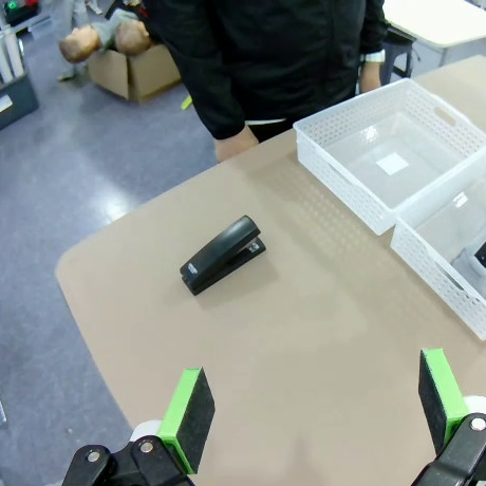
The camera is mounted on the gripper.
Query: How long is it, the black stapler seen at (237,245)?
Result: 11.5 cm
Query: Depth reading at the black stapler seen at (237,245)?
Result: 47.8 cm
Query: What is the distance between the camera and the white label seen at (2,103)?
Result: 191.0 cm
